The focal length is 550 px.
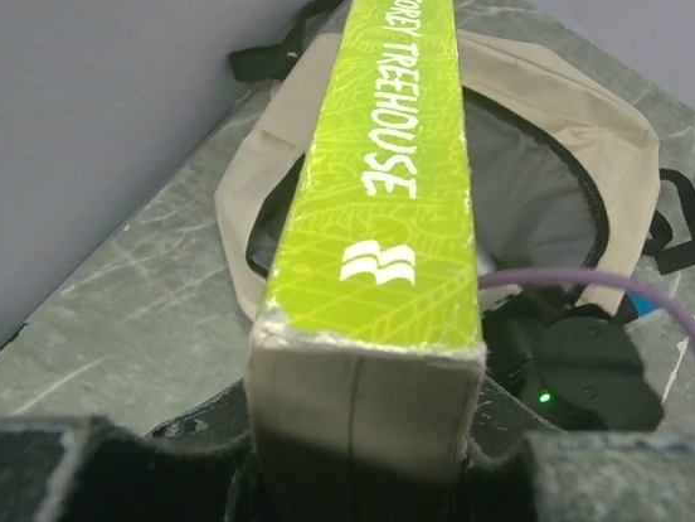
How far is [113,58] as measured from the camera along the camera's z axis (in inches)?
16.01

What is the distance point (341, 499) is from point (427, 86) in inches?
3.04

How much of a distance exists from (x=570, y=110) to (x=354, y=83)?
0.488 m

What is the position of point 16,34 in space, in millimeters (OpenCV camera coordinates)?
(-189, -130, 333)

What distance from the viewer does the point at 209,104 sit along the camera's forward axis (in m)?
0.538

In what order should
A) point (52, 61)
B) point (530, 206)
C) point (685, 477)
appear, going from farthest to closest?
point (530, 206), point (52, 61), point (685, 477)

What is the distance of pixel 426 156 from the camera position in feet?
0.292

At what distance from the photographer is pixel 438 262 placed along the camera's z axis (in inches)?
2.76

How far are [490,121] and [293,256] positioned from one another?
454mm

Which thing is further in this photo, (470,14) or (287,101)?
(470,14)

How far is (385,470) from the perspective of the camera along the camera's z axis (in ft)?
0.226

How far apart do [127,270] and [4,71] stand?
0.193 m

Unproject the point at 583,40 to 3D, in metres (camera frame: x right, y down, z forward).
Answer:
(0.290, -0.270, 0.637)

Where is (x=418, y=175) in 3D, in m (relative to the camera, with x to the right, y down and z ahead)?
(0.011, -0.013, 0.085)

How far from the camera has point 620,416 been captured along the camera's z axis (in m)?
0.257

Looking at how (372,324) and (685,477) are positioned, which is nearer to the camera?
(685,477)

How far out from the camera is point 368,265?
0.070 meters

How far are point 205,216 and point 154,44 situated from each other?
0.494 feet

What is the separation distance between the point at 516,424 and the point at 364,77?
7.2 centimetres

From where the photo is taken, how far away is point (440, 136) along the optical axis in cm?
9.4

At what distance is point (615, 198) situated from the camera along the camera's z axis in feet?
1.580

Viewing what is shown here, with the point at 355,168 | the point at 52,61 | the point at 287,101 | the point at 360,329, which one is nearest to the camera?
the point at 360,329

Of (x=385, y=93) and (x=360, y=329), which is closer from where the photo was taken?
(x=360, y=329)
